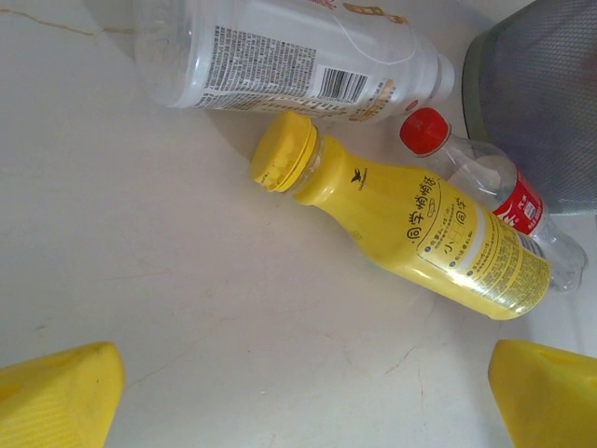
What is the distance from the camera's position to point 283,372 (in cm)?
20.9

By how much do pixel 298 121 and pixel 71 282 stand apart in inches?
4.96

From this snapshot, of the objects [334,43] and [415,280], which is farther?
[415,280]

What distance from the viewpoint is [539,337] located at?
396mm

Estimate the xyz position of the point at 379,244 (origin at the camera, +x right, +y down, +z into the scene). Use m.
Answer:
(0.046, 0.012, 0.210)

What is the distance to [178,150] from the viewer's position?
0.614 ft

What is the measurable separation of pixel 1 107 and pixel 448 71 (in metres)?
0.247

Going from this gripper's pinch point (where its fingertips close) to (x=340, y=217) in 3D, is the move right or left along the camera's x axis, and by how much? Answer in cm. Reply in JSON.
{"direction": "right", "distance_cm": 2.2}

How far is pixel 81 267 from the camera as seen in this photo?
156 millimetres

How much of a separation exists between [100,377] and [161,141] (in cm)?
12.6

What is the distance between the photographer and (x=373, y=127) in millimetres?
276

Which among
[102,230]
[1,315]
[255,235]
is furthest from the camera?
[255,235]

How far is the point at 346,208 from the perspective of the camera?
20.2cm

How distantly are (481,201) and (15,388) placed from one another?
0.281m

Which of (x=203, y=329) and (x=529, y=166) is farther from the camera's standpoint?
(x=529, y=166)

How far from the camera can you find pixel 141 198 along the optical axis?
0.174m

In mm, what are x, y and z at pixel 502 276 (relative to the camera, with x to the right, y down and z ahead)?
(126, 33, 226)

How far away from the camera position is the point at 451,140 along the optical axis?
0.860 feet

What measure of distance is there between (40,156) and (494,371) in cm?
18.1

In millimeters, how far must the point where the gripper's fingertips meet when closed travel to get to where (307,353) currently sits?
133

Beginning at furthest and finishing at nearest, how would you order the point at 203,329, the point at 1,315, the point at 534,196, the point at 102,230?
the point at 534,196, the point at 203,329, the point at 102,230, the point at 1,315

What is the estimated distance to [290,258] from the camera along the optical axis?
0.220 meters

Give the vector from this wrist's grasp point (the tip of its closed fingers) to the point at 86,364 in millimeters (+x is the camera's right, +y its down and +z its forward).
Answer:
(-49, -4, -13)

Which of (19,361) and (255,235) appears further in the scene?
(255,235)

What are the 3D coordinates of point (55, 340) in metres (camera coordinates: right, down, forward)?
(-0.100, 0.048, 0.148)

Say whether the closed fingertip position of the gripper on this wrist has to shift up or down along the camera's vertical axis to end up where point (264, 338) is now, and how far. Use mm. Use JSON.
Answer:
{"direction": "down", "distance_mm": 29}

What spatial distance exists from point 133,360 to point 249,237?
0.271 ft
